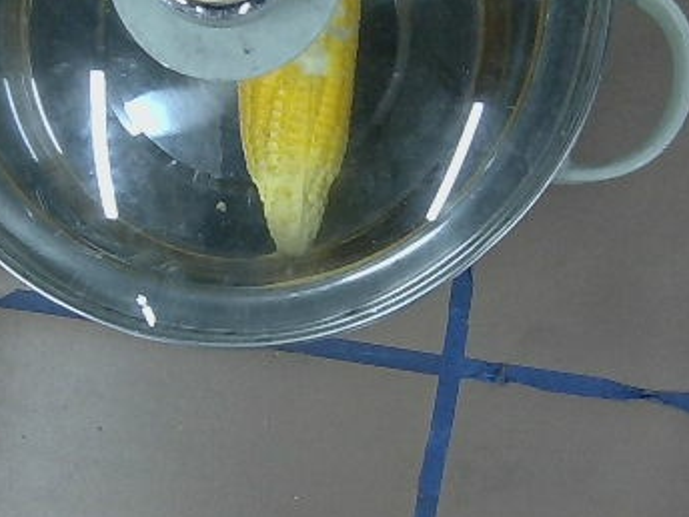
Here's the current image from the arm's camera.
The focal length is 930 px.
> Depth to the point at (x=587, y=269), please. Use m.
~0.441 meters
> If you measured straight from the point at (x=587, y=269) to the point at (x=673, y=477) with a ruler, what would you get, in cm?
~10.5 centimeters
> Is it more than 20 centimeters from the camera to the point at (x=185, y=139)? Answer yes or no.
Yes
